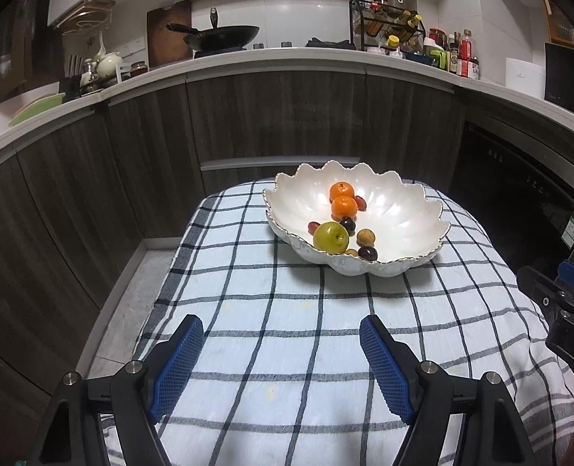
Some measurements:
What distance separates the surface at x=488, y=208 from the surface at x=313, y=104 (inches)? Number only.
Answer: 26.1
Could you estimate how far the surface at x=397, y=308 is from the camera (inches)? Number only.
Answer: 10.4
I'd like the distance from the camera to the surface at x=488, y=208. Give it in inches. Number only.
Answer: 23.8
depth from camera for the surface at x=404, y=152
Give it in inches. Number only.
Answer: 31.5
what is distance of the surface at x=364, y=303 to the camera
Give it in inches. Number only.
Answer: 10.9
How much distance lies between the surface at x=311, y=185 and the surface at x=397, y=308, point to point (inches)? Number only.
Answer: 10.5
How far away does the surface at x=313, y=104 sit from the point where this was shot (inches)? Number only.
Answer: 28.3
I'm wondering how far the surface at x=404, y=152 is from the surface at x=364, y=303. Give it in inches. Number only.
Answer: 28.8
